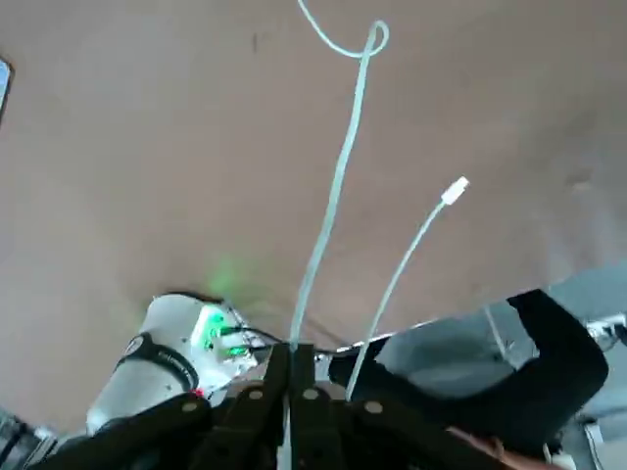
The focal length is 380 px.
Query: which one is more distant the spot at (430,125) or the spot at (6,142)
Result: The spot at (6,142)
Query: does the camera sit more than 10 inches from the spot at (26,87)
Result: Yes
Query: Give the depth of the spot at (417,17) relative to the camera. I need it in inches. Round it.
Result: About 17 inches
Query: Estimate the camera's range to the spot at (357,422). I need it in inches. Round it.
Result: About 4 inches
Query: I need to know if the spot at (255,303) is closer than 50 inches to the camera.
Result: Yes
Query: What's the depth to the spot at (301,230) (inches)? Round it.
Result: About 23 inches
